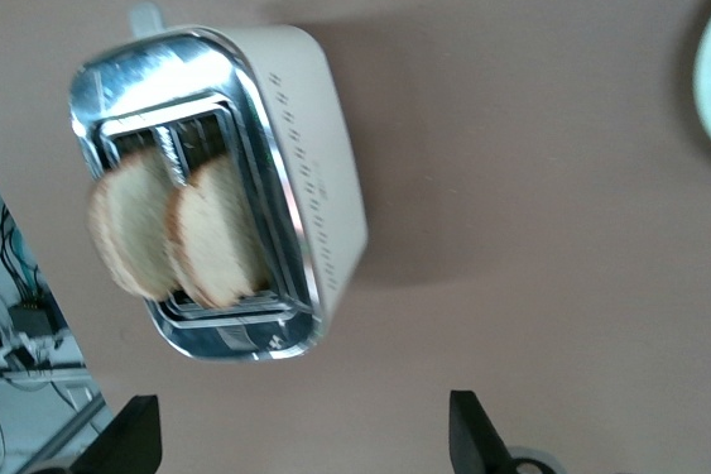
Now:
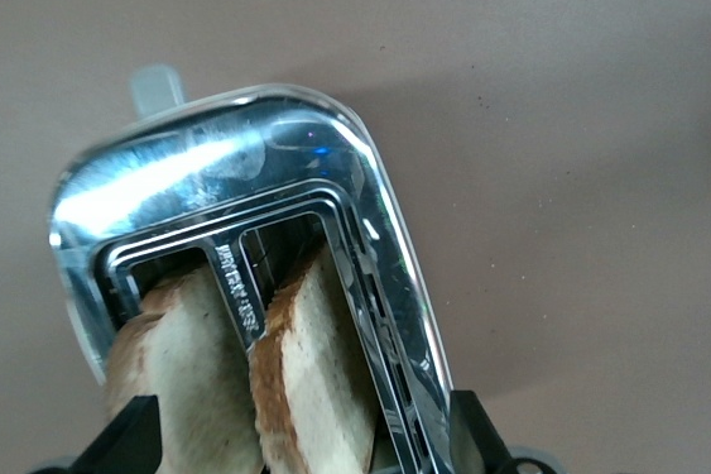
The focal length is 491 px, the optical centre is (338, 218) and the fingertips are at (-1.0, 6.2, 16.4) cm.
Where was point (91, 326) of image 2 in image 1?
[93, 172]
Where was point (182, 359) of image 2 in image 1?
[138, 198]
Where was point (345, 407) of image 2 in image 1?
[246, 247]
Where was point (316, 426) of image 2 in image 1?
[209, 248]
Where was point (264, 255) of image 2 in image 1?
[204, 141]
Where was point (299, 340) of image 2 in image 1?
[203, 194]
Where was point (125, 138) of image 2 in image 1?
[106, 57]
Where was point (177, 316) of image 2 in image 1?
[137, 171]
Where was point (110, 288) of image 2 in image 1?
[102, 149]
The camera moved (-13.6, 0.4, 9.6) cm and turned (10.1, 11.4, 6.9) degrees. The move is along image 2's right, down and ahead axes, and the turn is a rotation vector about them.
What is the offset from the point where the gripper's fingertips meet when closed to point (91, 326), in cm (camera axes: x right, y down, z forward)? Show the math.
Same point in image 1: (93, 172)
Lens distortion: small
Without the rotation = (93, 172) rotated by (-10.1, -11.4, -6.9) degrees = (-45, 299)
Disparity in x = -45 - 91 = -136 px
Pixels from centre = -45 - 338 = -383 px
Depth = (focal length * move right - pixels from centre * move ahead) / disparity = (491 * (-13.6) - (-383) * 9.6) / (-136) = (-6677.6 - (-3676.8)) / (-136) = -3000.8 / (-136) = 22.1 cm
Right of the camera = (x - centre x) * depth / focal length = (91 - 338) * 22.1 / 491 = -11.1 cm
Down from the camera = (y - centre y) * depth / focal length = (326 - 218) * 22.1 / 491 = 4.9 cm
From the fingertips = (right, down, depth) - fingertips = (-11.1, 4.9, 22.1) - (-1.0, 6.2, 16.4) = (-10.1, -1.3, 5.7) cm
Between the fingers? no
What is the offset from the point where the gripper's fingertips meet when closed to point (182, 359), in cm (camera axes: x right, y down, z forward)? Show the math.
Same point in image 1: (138, 198)
Lens distortion: small
Without the rotation = (138, 198) rotated by (-10.1, -11.4, -6.9) degrees = (13, 322)
Disparity in x = 13 - 182 = -169 px
Pixels from centre = 13 - 338 = -325 px
Depth = (focal length * move right - pixels from centre * move ahead) / disparity = (491 * (-13.6) - (-325) * 9.6) / (-169) = (-6677.6 - (-3120)) / (-169) = -3557.6 / (-169) = 21.1 cm
Right of the camera = (x - centre x) * depth / focal length = (182 - 338) * 21.1 / 491 = -6.7 cm
Down from the camera = (y - centre y) * depth / focal length = (359 - 218) * 21.1 / 491 = 6.1 cm
From the fingertips = (right, down, depth) - fingertips = (-6.7, 6.1, 21.1) - (-1.0, 6.2, 16.4) = (-5.7, -0.1, 4.7) cm
Between the fingers? no
